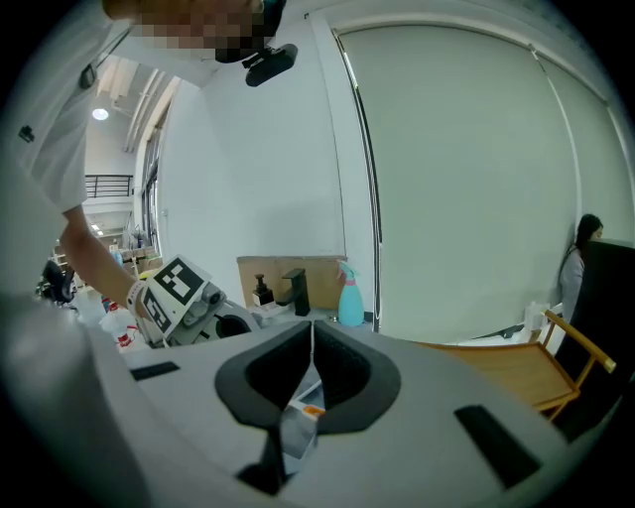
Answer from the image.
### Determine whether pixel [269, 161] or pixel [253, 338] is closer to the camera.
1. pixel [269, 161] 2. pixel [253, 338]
2

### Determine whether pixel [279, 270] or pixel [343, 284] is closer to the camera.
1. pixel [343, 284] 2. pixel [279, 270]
1

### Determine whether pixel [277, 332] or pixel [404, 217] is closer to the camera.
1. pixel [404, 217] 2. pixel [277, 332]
2

